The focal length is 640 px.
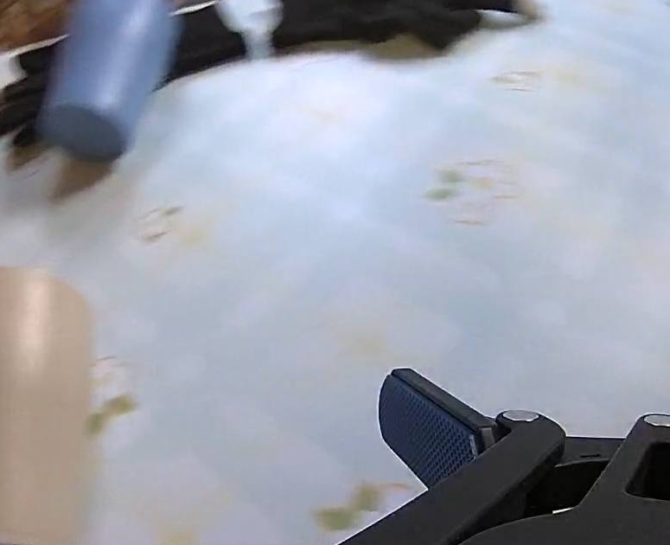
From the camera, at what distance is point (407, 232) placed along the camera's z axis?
295mm

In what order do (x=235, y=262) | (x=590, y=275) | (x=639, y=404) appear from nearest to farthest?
1. (x=639, y=404)
2. (x=590, y=275)
3. (x=235, y=262)

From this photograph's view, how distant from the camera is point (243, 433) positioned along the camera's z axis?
240mm

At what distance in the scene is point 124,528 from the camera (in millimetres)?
216

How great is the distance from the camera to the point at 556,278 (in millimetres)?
270

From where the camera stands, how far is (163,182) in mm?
335

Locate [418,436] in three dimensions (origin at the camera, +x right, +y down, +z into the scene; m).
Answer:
(0.017, 0.031, 0.119)

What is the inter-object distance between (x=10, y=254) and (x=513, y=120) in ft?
0.920

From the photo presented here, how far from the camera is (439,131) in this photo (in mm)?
337

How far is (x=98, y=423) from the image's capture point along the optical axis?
0.807 feet

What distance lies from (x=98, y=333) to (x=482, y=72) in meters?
0.261

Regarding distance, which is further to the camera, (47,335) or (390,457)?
(390,457)

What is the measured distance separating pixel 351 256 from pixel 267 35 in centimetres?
19.1

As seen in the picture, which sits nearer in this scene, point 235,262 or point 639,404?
point 639,404

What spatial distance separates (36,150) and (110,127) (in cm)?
7.9

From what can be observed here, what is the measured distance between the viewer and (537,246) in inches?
11.11

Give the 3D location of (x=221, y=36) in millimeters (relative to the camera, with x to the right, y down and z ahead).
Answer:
(-71, -155, 402)
